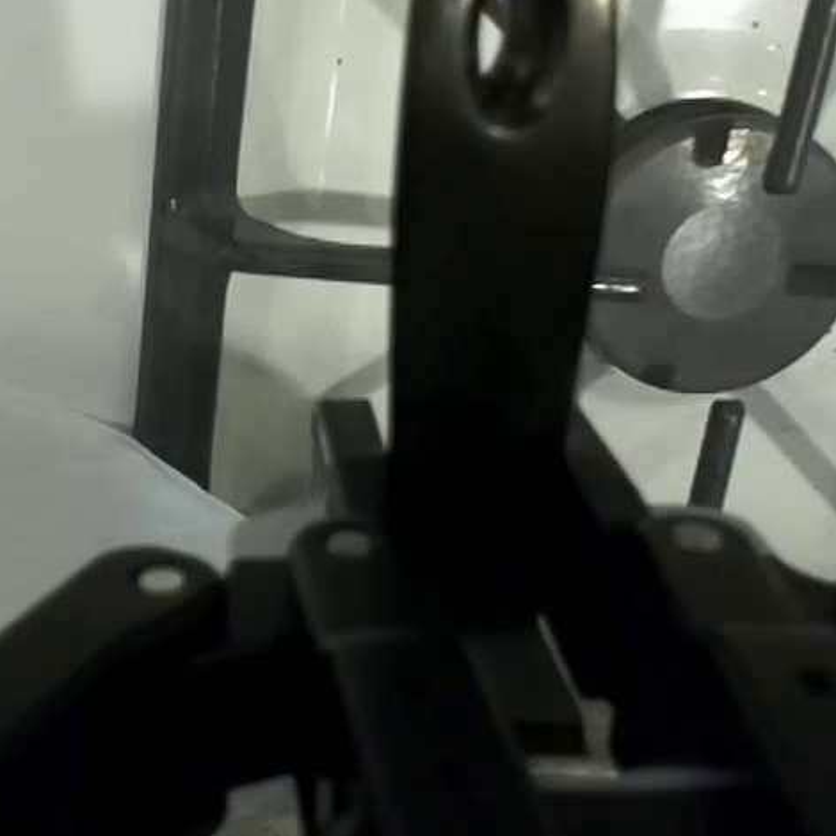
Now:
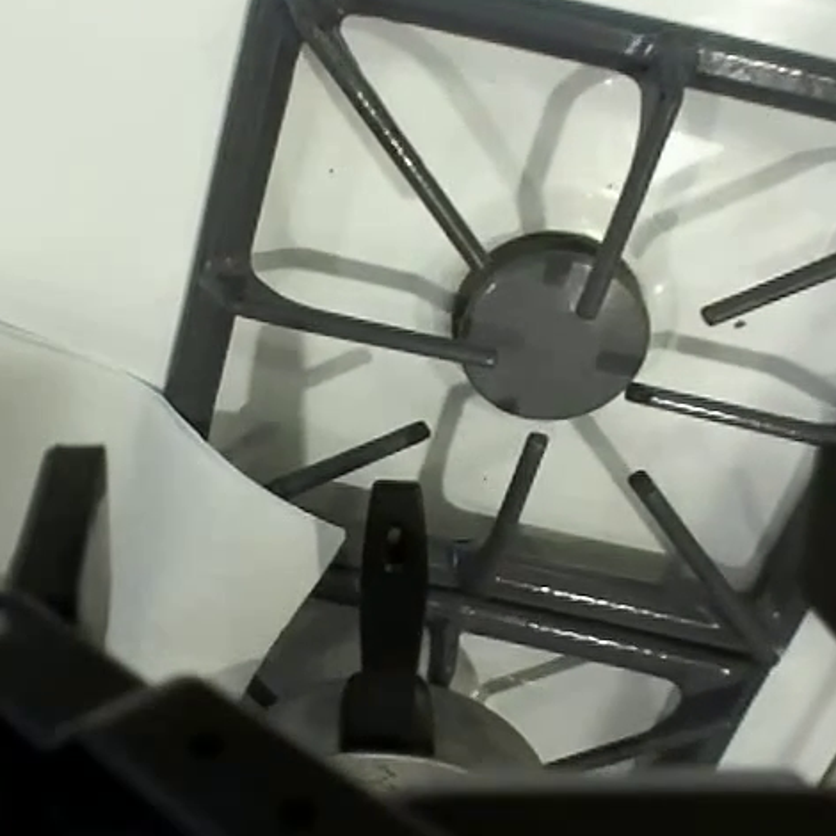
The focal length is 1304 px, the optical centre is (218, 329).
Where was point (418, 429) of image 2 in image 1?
hidden
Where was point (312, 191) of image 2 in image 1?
[313, 97]
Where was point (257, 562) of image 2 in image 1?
hidden
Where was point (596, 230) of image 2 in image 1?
[751, 83]
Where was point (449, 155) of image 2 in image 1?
hidden
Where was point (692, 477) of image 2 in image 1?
out of view
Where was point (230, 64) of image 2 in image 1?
out of view
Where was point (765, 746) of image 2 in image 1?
out of view
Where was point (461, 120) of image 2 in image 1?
out of view
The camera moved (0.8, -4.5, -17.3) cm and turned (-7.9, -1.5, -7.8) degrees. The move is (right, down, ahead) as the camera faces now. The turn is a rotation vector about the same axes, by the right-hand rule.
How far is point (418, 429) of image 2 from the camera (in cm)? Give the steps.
In image 1: hidden, so can't triangulate
Estimated depth ≈ 48.9 cm
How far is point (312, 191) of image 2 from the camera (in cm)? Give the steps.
In image 1: (313, 97)
Lens distortion: small
With the camera's turn undone = (313, 97) rotated by (7.9, 1.5, 7.8) degrees = (396, -76)
Disparity in y = -76 − 191 = -267 px
Pixels from centre = -76 − 329 = -405 px
Depth = (focal length × move down − pixels from centre × move ahead) / disparity = (1304 × (-4.5) − (-405) × (-17.3)) / (-267) = (-5868 − 7006.5) / (-267) = -12874.5 / (-267) = 48.2 cm
